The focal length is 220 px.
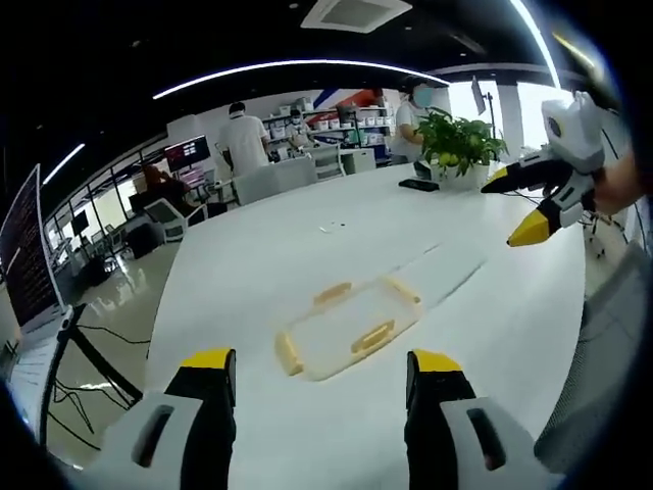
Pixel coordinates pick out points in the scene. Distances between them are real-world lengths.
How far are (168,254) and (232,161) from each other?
71.03 inches

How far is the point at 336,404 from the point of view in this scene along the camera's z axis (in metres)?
0.182

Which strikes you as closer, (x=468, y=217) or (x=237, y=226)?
(x=468, y=217)

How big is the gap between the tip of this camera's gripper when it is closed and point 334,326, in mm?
162

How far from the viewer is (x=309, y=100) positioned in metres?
4.853

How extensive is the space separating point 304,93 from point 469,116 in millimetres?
4473

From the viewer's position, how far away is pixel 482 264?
1.035 ft

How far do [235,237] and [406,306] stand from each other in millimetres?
544

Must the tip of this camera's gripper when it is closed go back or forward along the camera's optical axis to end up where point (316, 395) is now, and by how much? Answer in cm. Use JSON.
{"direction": "forward", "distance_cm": 7.0}

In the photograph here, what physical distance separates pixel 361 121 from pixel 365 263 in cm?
588.7

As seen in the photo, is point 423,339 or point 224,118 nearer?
point 423,339

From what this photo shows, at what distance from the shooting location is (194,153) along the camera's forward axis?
8.127 ft

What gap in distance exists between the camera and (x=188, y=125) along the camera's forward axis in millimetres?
3926

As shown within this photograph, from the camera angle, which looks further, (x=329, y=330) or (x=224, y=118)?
(x=224, y=118)

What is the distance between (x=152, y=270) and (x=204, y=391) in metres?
3.339

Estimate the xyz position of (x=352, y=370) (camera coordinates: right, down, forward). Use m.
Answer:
(0.034, 0.131, 0.216)

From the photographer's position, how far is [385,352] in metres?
0.227

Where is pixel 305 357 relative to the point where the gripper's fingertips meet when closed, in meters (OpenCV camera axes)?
(-0.018, 0.077, 0.117)

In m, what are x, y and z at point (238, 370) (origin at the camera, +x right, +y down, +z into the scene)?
(-0.108, 0.150, 0.234)

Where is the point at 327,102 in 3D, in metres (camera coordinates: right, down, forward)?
(0.135, -4.199, 4.967)

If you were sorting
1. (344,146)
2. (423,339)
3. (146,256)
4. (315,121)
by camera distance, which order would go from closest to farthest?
(423,339), (146,256), (344,146), (315,121)

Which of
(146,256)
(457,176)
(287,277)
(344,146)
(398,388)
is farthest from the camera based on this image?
(344,146)

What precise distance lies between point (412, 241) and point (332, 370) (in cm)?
31.6

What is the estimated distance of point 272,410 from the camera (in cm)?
18.2

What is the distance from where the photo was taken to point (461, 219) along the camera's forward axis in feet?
1.554

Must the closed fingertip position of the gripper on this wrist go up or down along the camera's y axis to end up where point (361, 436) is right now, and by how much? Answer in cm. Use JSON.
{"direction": "down", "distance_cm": 12.1}

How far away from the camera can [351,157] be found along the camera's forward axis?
3.155 metres
